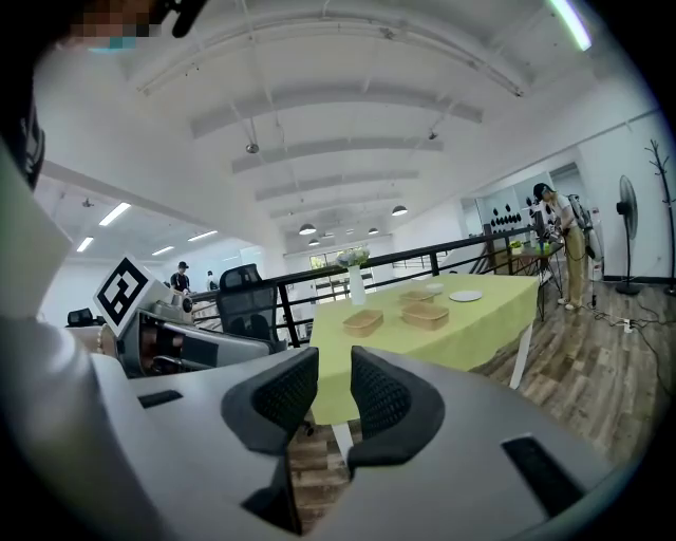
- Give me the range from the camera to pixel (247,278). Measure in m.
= 1.07
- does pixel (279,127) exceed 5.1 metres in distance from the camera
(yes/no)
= No
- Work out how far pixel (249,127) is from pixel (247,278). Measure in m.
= 2.42
